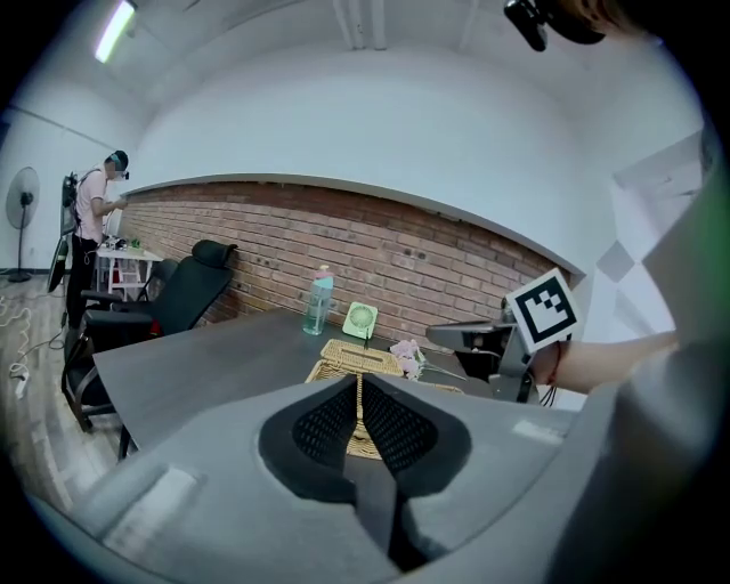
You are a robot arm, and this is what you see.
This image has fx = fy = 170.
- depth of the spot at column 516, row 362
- Maybe 13.6 cm.
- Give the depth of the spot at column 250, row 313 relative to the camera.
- Somewhere near 93.1 cm.
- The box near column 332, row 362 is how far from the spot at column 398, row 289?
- Straight line: 59.2 cm.
